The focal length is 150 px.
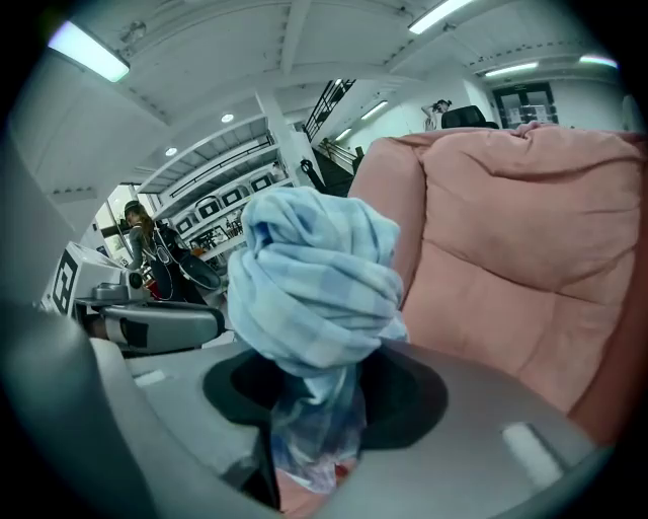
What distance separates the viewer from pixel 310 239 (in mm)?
71

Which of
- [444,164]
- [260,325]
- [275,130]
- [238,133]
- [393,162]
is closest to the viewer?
[260,325]

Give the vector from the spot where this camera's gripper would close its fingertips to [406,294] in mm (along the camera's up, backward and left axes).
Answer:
(-10, -150, -158)

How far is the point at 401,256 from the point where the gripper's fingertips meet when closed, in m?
0.20

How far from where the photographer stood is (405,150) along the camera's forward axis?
0.799 ft

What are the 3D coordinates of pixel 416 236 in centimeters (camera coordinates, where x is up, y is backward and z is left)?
(4.1, -24.4, -16.3)

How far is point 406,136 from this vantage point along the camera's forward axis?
0.24m

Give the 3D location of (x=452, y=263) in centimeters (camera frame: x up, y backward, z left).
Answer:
(-0.4, -19.8, -20.0)

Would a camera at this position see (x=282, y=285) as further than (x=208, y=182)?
No

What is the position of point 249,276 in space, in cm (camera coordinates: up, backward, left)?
(-0.8, -6.9, 3.6)

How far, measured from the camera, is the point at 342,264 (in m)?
0.07

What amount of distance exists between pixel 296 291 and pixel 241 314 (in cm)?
3.2

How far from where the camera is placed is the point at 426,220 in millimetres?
235

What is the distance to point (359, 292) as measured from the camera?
0.224 feet

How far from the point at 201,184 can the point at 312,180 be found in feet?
4.68

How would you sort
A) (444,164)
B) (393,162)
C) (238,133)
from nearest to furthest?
1. (444,164)
2. (393,162)
3. (238,133)

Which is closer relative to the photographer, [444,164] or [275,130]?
[444,164]

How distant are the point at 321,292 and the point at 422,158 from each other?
1.032ft

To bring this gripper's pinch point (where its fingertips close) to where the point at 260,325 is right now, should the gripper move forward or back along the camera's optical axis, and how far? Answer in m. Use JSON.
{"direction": "back", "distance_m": 0.043}

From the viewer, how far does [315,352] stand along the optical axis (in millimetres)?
63

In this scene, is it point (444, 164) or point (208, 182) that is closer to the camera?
point (444, 164)

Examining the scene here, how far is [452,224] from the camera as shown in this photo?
188mm

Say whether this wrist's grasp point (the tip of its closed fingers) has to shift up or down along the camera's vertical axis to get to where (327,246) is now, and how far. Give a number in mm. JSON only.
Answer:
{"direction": "up", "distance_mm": 59}

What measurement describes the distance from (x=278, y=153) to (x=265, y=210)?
2.29 metres

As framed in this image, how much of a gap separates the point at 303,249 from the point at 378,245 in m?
0.04

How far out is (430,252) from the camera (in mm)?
229

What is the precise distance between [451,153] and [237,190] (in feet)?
6.86
